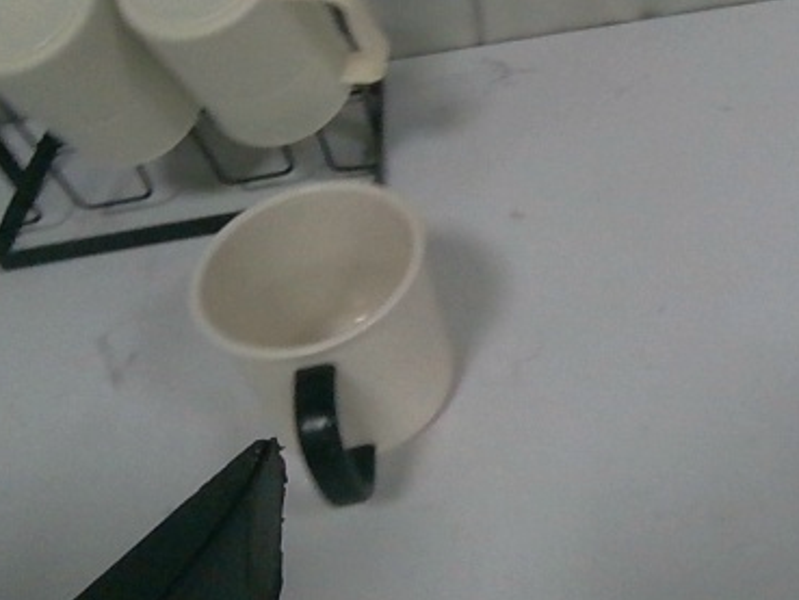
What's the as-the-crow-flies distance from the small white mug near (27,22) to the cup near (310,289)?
6.6 inches
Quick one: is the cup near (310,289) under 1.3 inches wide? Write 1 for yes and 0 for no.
0
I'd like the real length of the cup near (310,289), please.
4.6 inches
